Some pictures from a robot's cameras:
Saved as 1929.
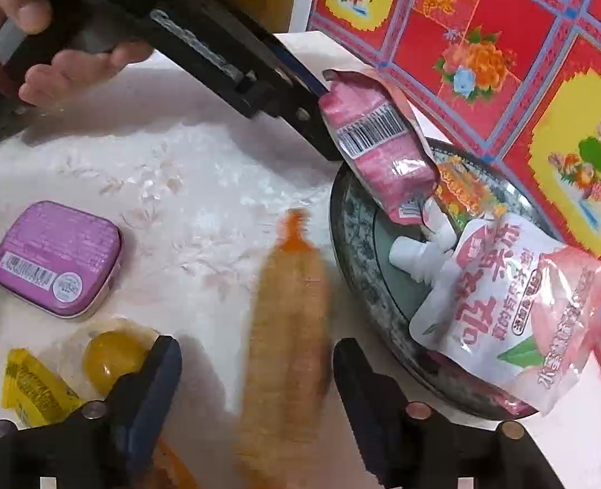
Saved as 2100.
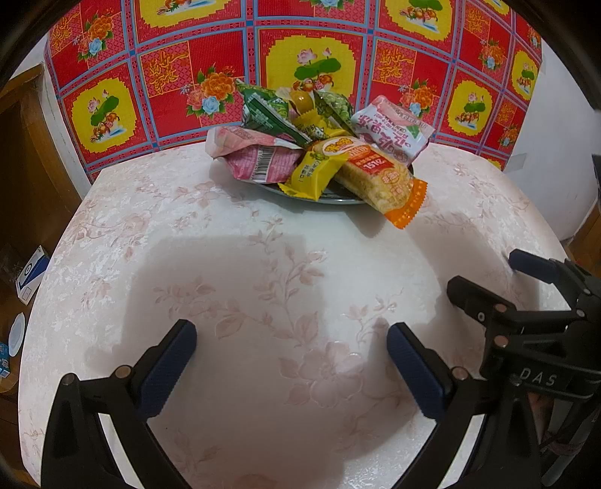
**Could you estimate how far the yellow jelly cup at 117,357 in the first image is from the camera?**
About 9.8cm.

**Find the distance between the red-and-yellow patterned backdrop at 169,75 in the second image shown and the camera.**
The depth is 18.8cm.

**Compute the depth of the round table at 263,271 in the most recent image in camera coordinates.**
It's roughly 13.8cm from the lens.

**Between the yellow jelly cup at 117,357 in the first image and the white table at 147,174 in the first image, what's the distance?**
About 10.6cm, straight-line.

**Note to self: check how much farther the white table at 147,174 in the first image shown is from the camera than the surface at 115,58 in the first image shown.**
It's 5.0cm farther away.

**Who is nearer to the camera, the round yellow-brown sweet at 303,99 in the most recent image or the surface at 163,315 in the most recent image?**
The nearer one is the surface at 163,315 in the most recent image.

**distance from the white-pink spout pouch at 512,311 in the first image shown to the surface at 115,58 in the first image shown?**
19.7cm or so.

